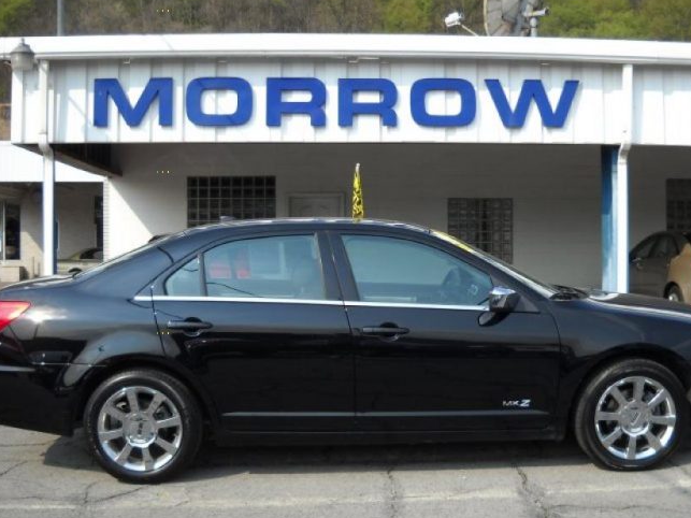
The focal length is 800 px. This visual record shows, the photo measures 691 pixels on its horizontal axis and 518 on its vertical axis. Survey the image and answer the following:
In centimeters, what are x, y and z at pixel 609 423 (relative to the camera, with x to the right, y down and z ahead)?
(163, 102, 488)

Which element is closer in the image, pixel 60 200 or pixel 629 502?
pixel 629 502

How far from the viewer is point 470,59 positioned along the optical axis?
1118 cm

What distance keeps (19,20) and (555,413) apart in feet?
173

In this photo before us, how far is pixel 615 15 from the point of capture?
35895 millimetres

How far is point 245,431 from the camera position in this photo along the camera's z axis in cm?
478

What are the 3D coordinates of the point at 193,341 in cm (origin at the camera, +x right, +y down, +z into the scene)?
(-89, 48, 474)

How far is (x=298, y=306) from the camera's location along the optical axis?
4.82 metres

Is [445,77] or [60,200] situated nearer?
[445,77]

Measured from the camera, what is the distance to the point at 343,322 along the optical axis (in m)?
4.76

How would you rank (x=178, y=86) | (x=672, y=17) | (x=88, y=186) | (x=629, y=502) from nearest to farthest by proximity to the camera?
(x=629, y=502)
(x=178, y=86)
(x=88, y=186)
(x=672, y=17)

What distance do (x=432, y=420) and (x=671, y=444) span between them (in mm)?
1511

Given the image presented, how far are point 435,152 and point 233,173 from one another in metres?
3.89

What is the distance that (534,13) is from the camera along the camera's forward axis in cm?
1383

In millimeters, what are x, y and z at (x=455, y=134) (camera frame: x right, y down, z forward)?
(1537, -1738, 11251)

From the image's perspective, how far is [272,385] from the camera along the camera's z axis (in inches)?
187

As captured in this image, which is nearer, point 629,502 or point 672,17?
point 629,502

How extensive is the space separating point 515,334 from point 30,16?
2067 inches

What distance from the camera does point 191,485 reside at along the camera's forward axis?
4841 millimetres

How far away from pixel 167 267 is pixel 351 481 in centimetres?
174

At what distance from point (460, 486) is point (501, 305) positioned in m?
1.11

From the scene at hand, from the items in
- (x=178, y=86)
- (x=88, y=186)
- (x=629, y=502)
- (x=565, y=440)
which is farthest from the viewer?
(x=88, y=186)

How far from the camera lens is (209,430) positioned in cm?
486
